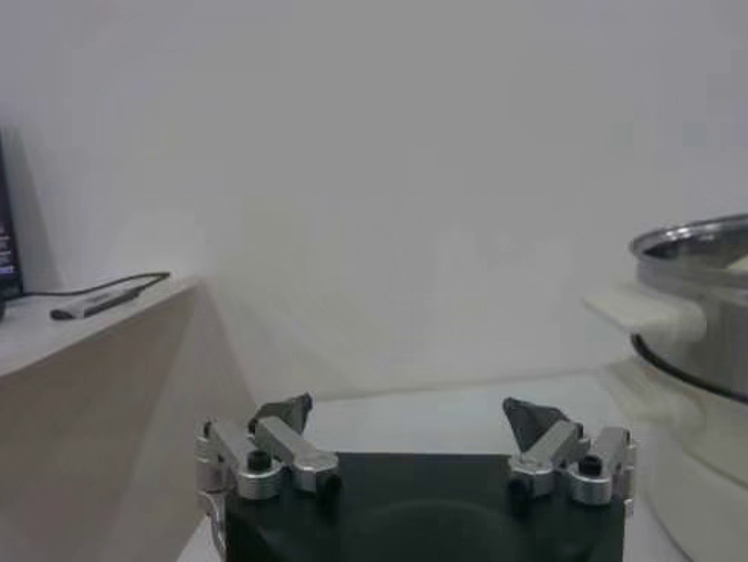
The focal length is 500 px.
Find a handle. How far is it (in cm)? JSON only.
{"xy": [655, 315], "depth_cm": 30.7}
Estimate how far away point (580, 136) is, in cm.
63.6
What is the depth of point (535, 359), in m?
0.686
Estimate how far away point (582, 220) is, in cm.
65.3
